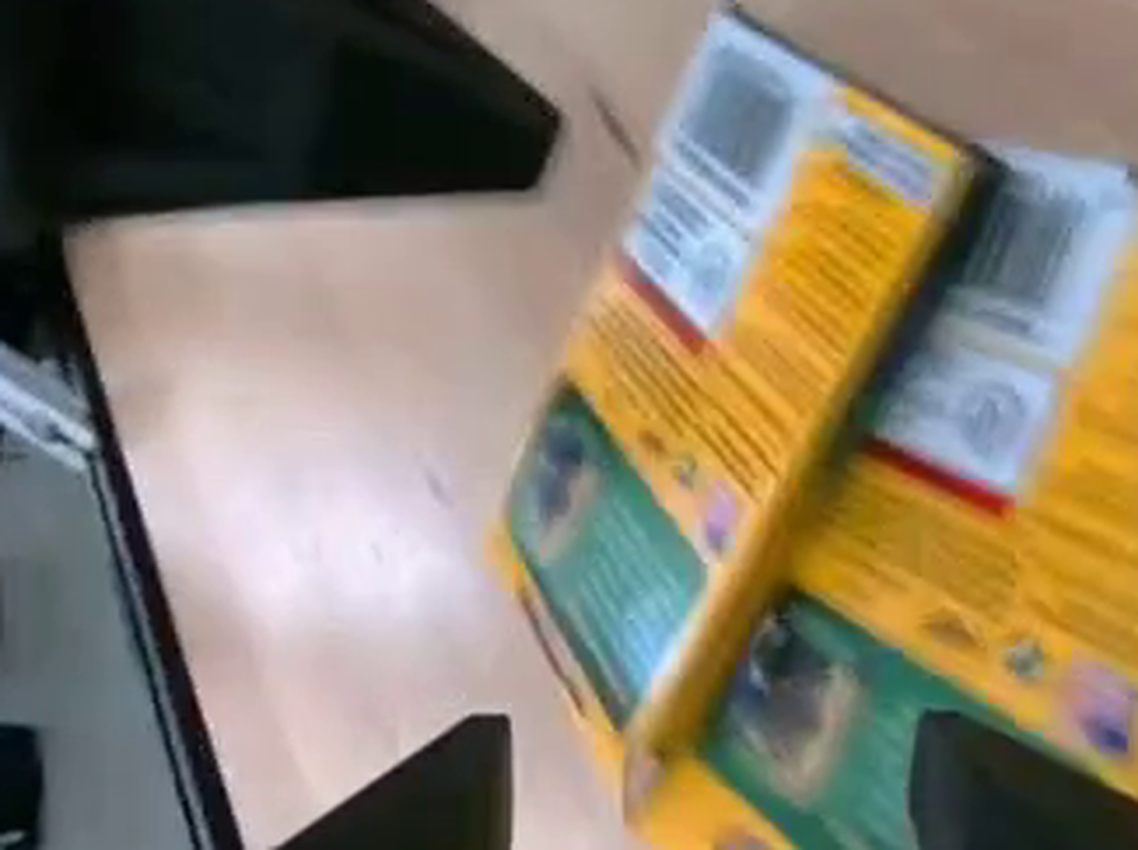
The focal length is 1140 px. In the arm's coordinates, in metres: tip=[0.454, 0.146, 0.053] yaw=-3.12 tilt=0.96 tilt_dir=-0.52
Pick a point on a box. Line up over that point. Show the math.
Box: at (1031, 561)
Going straight down, the gripper lands at: (1062, 736)
Offset right in the picture ≈ 0.003 m
Offset up in the picture ≈ 0.022 m
Picture right, in the arm's axes = (cos(yaw), sin(yaw)) = (cos(-3.12), sin(-3.12)) = (-1.000, -0.022)
Picture up, in the arm's axes = (-sin(yaw), cos(yaw)) = (0.022, -1.000)
Move = offset right · picture right + offset up · picture up = 0.003 · (-1.000, -0.022) + 0.022 · (0.022, -1.000) = (-0.003, -0.022) m
Target = tip + move = (0.454, 0.146) + (-0.003, -0.022) = (0.451, 0.124) m
Length of the move = √((-0.003)² + (-0.022)²) = 0.022 m
Already lined up (within 0.02 m)? 0.022 ≥ 0.02, so no
